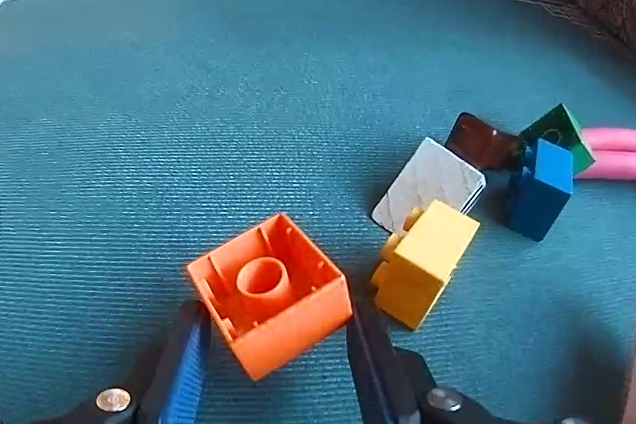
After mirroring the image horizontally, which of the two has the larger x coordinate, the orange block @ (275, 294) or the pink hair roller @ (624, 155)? the orange block
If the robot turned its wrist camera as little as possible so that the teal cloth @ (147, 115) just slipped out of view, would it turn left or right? right
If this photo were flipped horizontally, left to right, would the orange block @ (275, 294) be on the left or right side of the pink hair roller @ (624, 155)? right
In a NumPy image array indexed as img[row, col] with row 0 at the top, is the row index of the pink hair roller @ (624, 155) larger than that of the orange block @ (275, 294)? no
